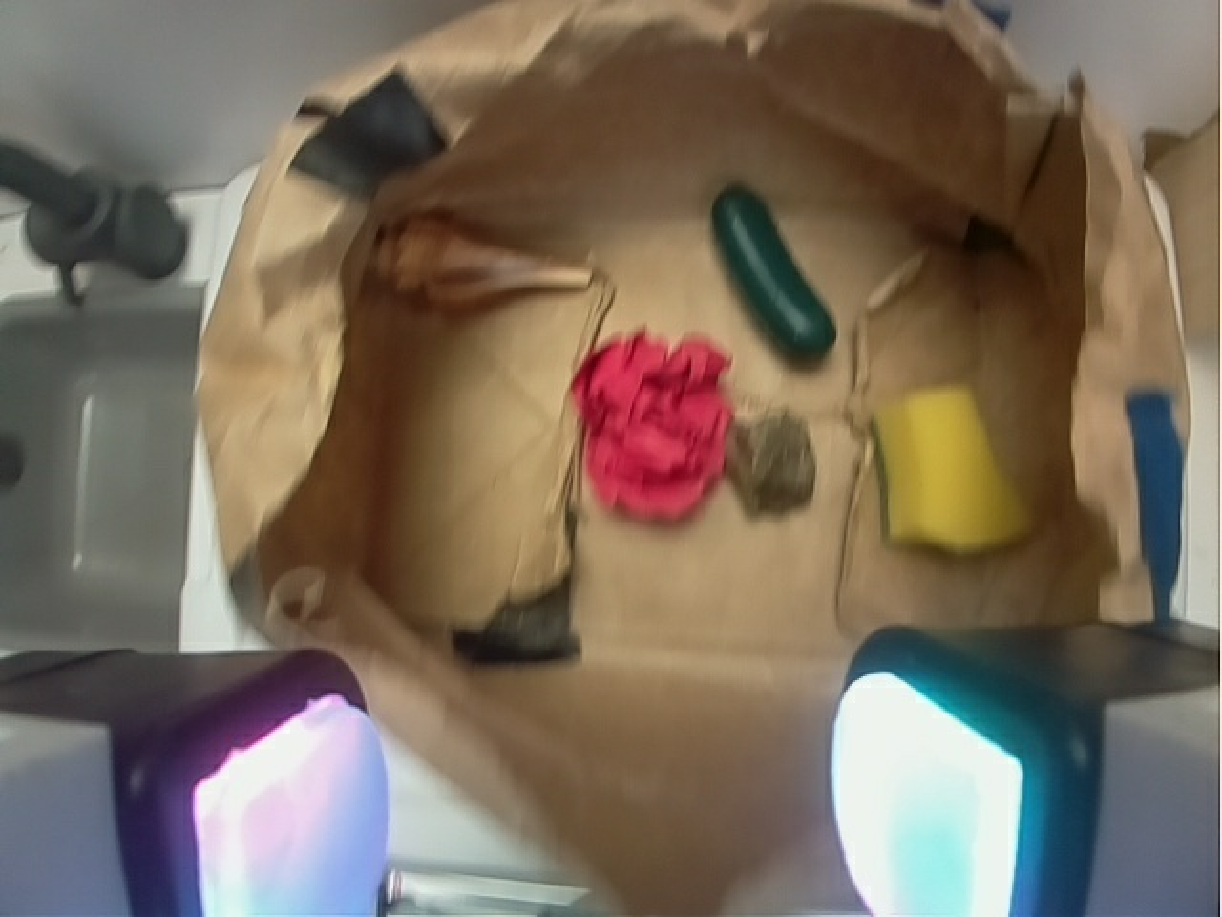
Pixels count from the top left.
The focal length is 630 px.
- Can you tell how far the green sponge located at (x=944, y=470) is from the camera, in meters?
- 0.207 m.
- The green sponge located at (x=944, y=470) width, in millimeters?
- Probably around 37 mm.
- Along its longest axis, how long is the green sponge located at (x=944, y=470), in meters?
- Estimated 0.055 m.
